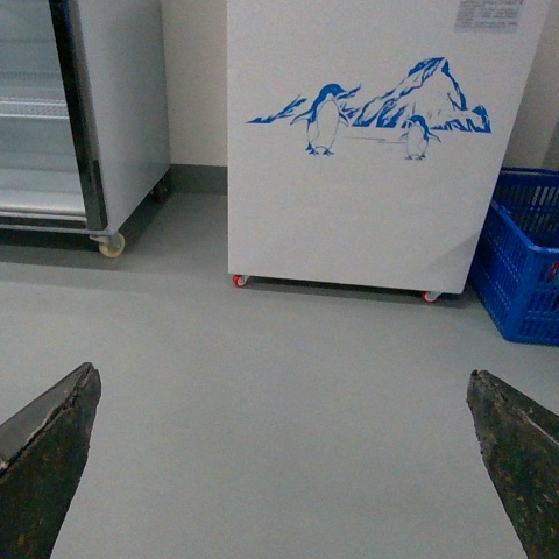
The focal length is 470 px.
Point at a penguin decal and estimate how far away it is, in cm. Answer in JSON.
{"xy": [417, 136], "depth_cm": 78.5}
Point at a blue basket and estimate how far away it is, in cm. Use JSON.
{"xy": [543, 264], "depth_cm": 76.0}
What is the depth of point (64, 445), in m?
0.083
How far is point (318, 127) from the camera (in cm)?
80.5
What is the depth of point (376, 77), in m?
0.751
